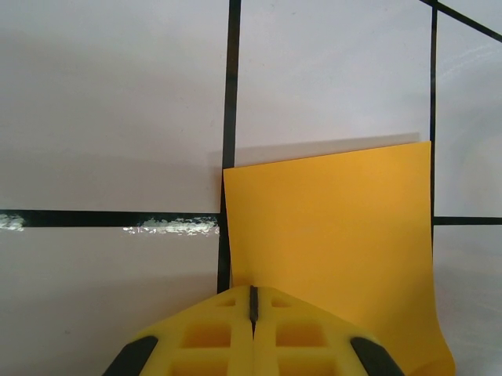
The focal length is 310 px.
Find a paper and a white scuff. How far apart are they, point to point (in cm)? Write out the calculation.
Paper: at (330, 230), depth: about 11.2 cm
White scuff: at (199, 225), depth: about 9.0 cm
Offset across the image: about 4.4 cm
Depth offset = 11.2 - 9.0 = 2.2 cm
Straight-line distance = sqrt(offset across the image^2 + depth offset^2) = sqrt(4.4^2 + 2.2^2) = 4.9 cm
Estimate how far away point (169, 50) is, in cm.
8.7
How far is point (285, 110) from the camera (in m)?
0.104
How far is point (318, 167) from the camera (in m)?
0.109
